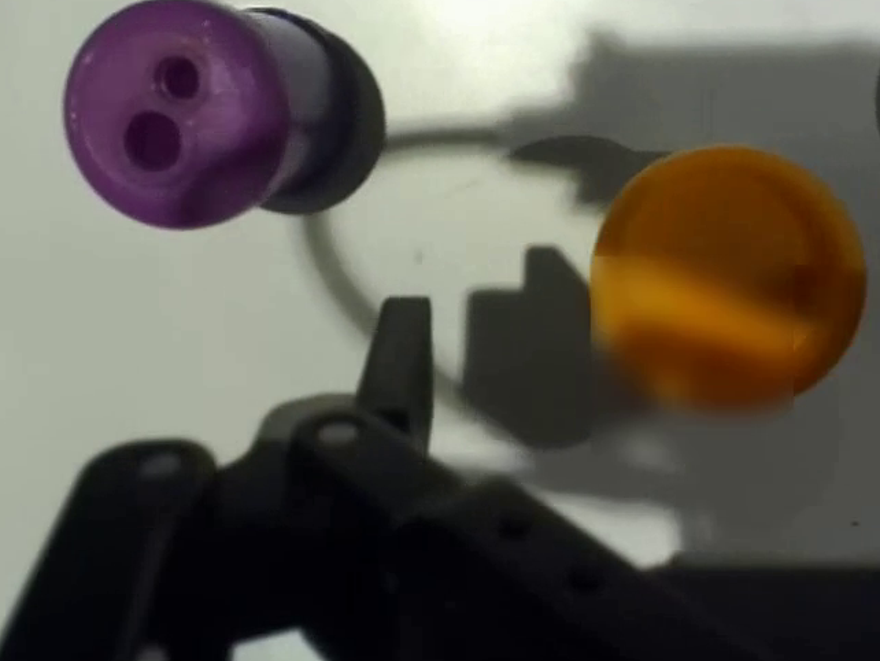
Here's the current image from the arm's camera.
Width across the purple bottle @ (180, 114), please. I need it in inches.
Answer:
Around 1.6 inches.
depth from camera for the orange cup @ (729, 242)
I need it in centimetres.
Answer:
Around 18.9 centimetres.
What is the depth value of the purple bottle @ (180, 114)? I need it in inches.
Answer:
Around 7.5 inches.
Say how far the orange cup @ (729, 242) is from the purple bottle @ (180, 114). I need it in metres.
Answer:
Around 0.106 metres.
